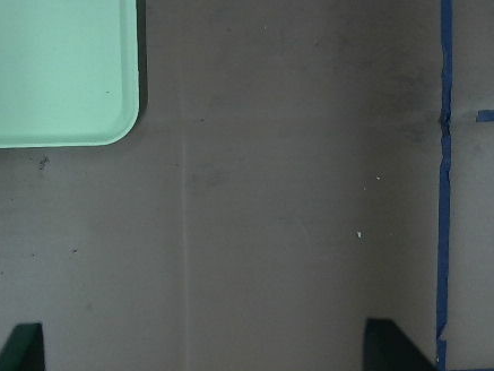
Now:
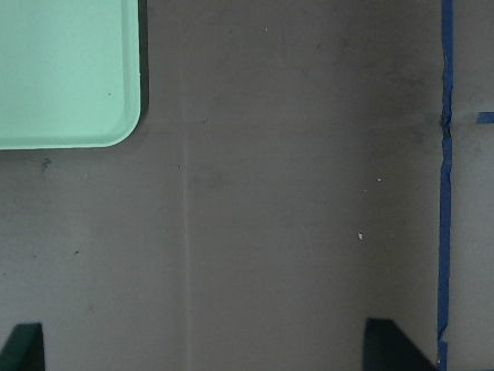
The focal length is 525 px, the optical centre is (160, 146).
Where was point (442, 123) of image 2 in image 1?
[441, 121]
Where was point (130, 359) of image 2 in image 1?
[129, 357]
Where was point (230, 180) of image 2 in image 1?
[228, 178]
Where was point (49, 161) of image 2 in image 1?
[47, 159]
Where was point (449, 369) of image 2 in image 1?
[448, 367]
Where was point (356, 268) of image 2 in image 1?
[355, 267]
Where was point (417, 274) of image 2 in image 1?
[416, 272]
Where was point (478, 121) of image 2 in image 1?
[477, 119]
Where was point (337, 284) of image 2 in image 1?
[336, 283]
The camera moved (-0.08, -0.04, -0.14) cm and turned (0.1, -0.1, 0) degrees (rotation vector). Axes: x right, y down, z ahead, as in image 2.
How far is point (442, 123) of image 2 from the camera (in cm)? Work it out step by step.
In image 1: (441, 121)
Lens distortion: small
Without the rotation = (441, 121) rotated by (-0.1, 0.1, 0) degrees = (442, 122)
Disparity in y = 122 − 123 = -1 px, too small to triangulate
Estimated depth ≈ 45.9 cm
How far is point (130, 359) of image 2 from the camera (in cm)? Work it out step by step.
In image 1: (129, 357)
Lens distortion: small
Without the rotation = (129, 357) rotated by (-0.1, 0.1, 0) degrees = (130, 358)
Disparity in y = 358 − 359 = -1 px, too small to triangulate
Estimated depth ≈ 46.9 cm
